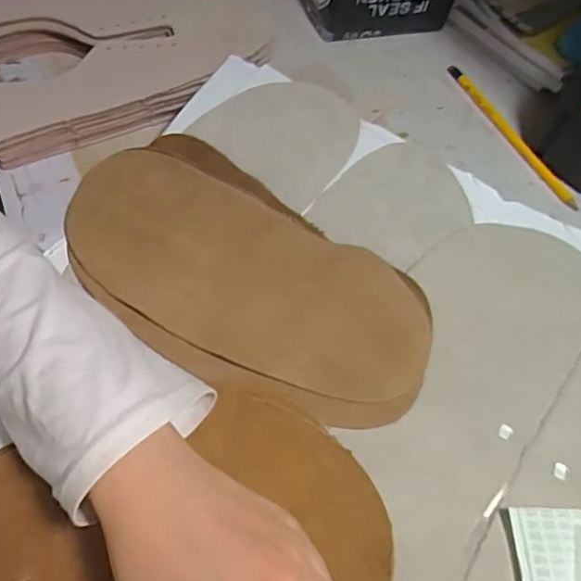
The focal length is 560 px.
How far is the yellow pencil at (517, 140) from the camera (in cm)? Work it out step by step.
Edges: (448, 67), (577, 209)
Actual span parallel to the image plane ≈ 16.5 cm
Span in pixels = sqrt((577 - 448)^2 + (209 - 67)^2) = 192 px
Distance from the camera = focal length * actual span / span in pixels = 560 * 16.5 / 192 = 48.1 cm
